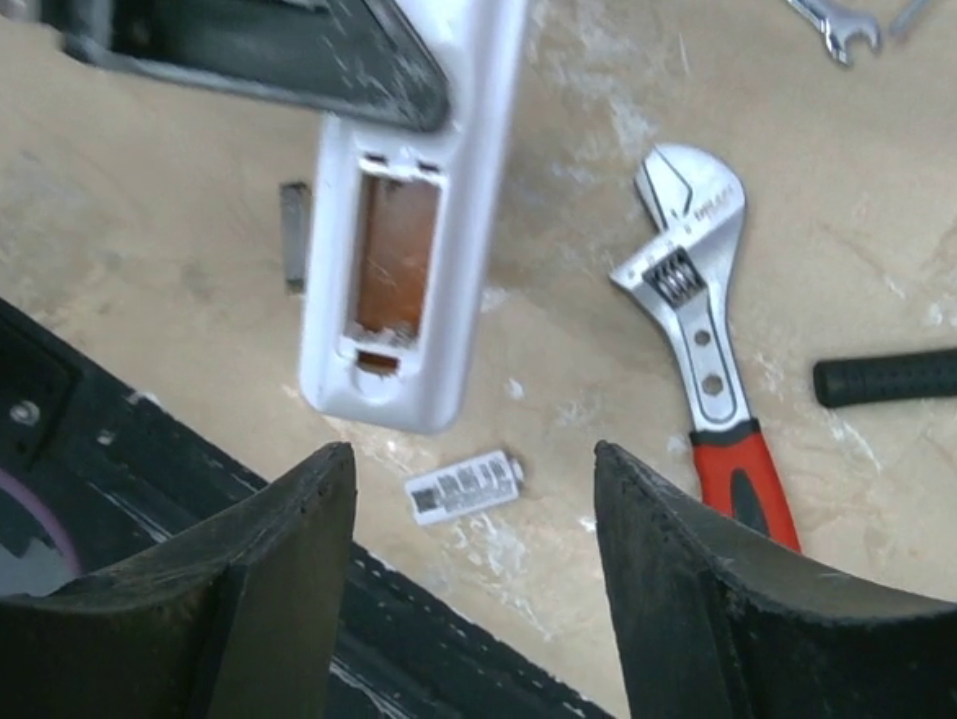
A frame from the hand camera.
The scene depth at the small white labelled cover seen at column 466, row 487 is 13.3 in.
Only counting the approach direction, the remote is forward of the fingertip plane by 2.8 in.
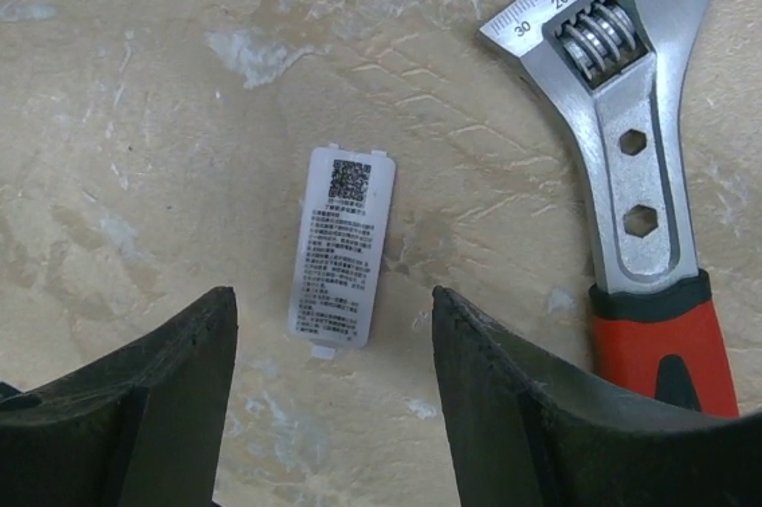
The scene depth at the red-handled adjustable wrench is 5.8 in.
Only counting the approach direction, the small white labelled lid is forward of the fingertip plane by 0.9 in.
